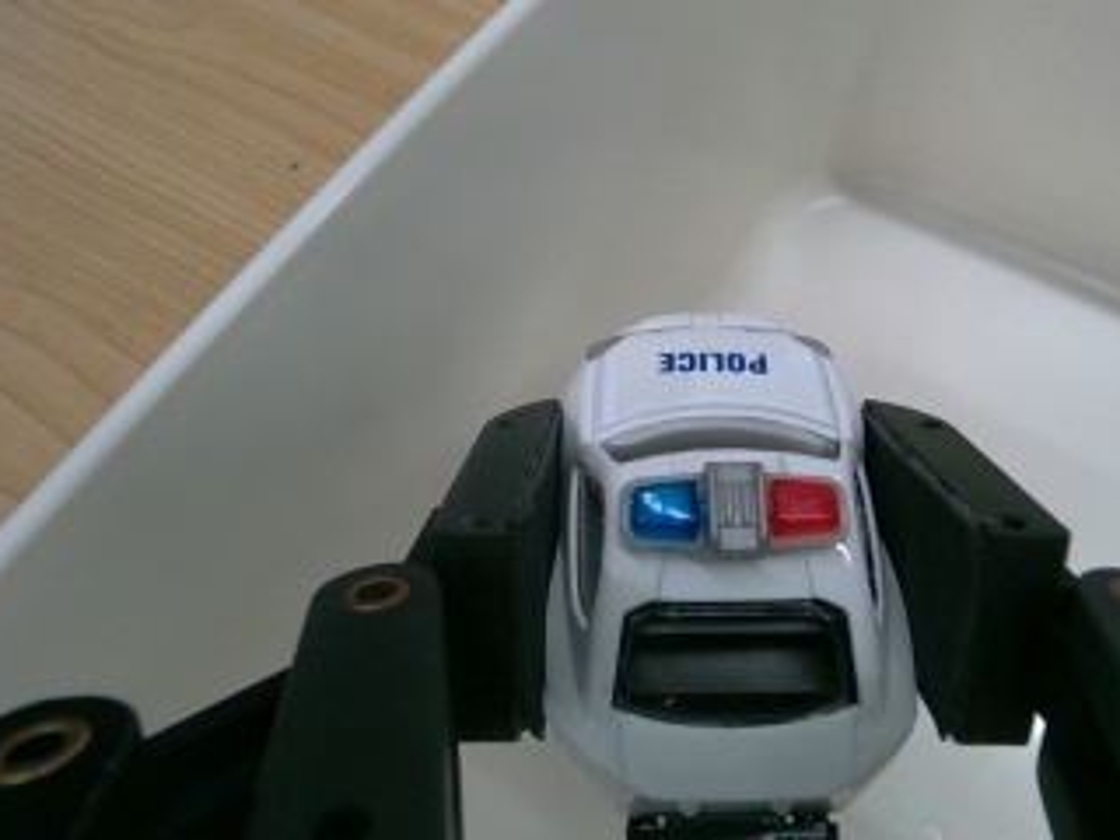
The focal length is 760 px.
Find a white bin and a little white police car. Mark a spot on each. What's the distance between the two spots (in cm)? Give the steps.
White bin: at (1027, 197), depth ≈ 16.6 cm
Little white police car: at (733, 680), depth ≈ 7.5 cm
Difference in the image plane ≈ 10.6 cm
Depth difference = 16.6 − 7.5 = 9.1 cm
Straight-line distance = √(difference in the image plane² + depth difference²) = √(10.6² + 9.1²) = 14.0 cm
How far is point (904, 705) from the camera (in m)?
0.08
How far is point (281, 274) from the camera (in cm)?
8.1
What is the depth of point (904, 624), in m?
0.08
